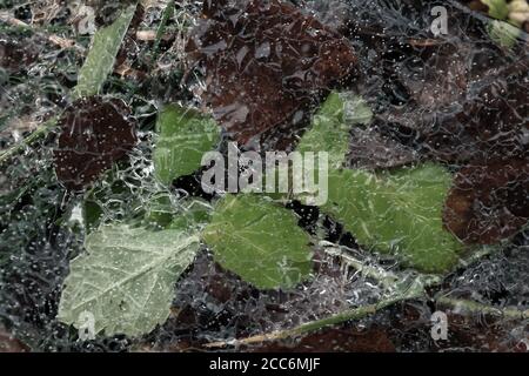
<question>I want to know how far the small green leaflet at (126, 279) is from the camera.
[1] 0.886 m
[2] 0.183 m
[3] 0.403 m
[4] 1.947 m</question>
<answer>[3] 0.403 m</answer>
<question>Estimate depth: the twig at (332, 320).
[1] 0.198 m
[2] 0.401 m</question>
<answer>[2] 0.401 m</answer>
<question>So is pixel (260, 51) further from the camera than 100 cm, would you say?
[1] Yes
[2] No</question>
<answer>[2] No</answer>
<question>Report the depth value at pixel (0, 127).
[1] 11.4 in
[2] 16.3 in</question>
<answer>[2] 16.3 in</answer>
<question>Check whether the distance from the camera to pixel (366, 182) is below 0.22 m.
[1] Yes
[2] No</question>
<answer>[2] No</answer>
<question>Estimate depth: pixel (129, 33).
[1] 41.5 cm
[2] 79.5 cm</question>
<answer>[1] 41.5 cm</answer>
